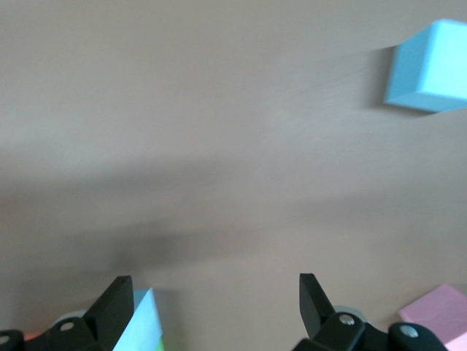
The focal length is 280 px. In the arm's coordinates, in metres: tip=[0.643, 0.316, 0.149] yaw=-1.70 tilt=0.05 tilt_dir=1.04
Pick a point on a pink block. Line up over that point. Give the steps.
Pink block: pixel (440, 311)
Going straight down, the gripper lands at: (229, 217)
Error right in the image: about 0.221 m
Error up in the image: about -0.095 m
Image right, in the arm's axes = (cos(yaw), sin(yaw)) = (cos(-1.70), sin(-1.70)) = (-0.129, -0.992)
Image up, in the arm's axes = (-sin(yaw), cos(yaw)) = (0.992, -0.129)
Move = error right * image right + error up * image up = 0.221 * (-0.129, -0.992) + (-0.095) * (0.992, -0.129) = (-0.123, -0.207) m
Goal = tip + move = (0.643, 0.316) + (-0.123, -0.207) = (0.520, 0.109) m
Length of the move = sqrt((-0.123)^2 + (-0.207)^2) = 0.241 m
Lined up before the move (within 0.02 m)? 0.241 >= 0.02, so no
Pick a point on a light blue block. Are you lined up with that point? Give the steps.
Light blue block: pixel (428, 71)
Going straight down, the gripper lands at: (229, 217)
Error right in the image: about 0.178 m
Error up in the image: about 0.141 m
Image right, in the arm's axes = (cos(yaw), sin(yaw)) = (cos(-1.70), sin(-1.70)) = (-0.129, -0.992)
Image up, in the arm's axes = (-sin(yaw), cos(yaw)) = (0.992, -0.129)
Move = error right * image right + error up * image up = 0.178 * (-0.129, -0.992) + 0.141 * (0.992, -0.129) = (0.117, -0.195) m
Goal = tip + move = (0.643, 0.316) + (0.117, -0.195) = (0.760, 0.121) m
Length of the move = sqrt(0.117^2 + (-0.195)^2) = 0.227 m
Lined up (within 0.02 m)? 0.227 >= 0.02, so no
